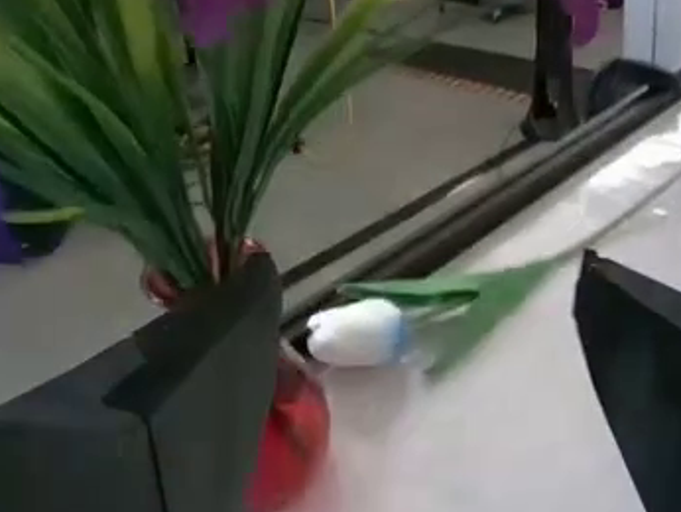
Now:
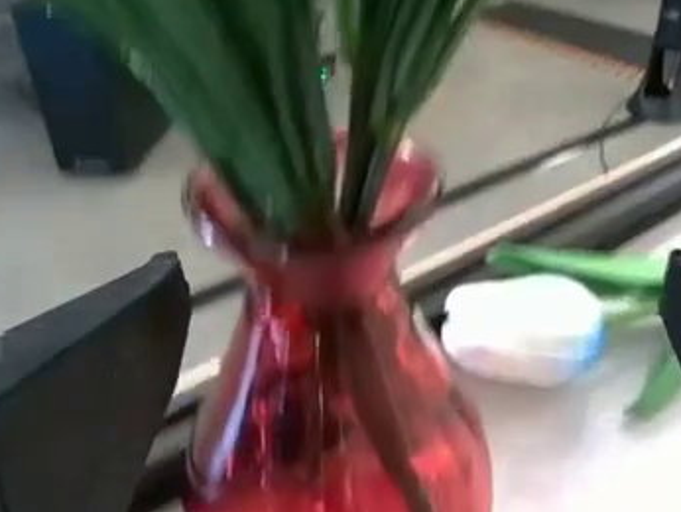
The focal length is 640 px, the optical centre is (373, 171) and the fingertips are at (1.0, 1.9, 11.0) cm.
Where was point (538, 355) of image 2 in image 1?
[361, 349]
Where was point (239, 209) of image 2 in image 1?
[169, 288]
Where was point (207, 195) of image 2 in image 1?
[152, 283]
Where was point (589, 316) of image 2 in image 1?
[392, 320]
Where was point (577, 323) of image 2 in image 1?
[385, 326]
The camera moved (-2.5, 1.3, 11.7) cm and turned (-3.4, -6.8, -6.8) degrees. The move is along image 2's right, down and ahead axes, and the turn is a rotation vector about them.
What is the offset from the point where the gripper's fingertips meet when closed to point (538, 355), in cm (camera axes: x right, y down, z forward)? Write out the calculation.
In image 1: (361, 349)
Lens distortion: small
With the camera's turn undone = (361, 349) rotated by (3.4, 6.8, 6.8) degrees = (418, 311)
Disparity in x = 418 - 538 = -120 px
Pixels from centre = 418 - 373 = 45 px
Depth = (focal length × move right - pixels from centre × move ahead) / disparity = (640 × (-2.5) - 45 × 11.7) / (-120) = (-1600 - 526.5) / (-120) = -2126.5 / (-120) = 17.7 cm
Right of the camera = (x - centre x) × depth / focal length = (538 - 373) × 17.7 / 640 = 4.6 cm
Down from the camera = (y - centre y) × depth / focal length = (355 - 171) × 17.7 / 640 = 5.1 cm
From the fingertips = (right, down, depth) - fingertips = (4.6, 5.1, 17.7) - (1.0, 1.9, 11.0) = (3.6, 3.2, 6.7) cm
Would the fingertips close on that exact spot? no
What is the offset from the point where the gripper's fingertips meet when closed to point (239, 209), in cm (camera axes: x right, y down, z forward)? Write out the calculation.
In image 1: (169, 288)
Lens distortion: small
With the camera's turn undone = (169, 288) rotated by (3.4, 6.8, 6.8) degrees = (242, 227)
Disparity in y = 227 - 209 = 18 px
Pixels from centre = 227 - 171 = 56 px
Depth = (focal length × move down - pixels from centre × move ahead) / disparity = (640 × 1.3 - 56 × 11.7) / 18 = (832 - 655.2) / 18 = 176.8 / 18 = 9.8 cm
Right of the camera = (x - centre x) × depth / focal length = (239 - 373) × 9.8 / 640 = -2.1 cm
Down from the camera = (y - centre y) × depth / focal length = (209 - 171) × 9.8 / 640 = 0.6 cm
From the fingertips = (right, down, depth) - fingertips = (-2.1, 0.6, 9.8) - (1.0, 1.9, 11.0) = (-3.1, -1.3, -1.2) cm
Would the fingertips close on that exact spot? maybe
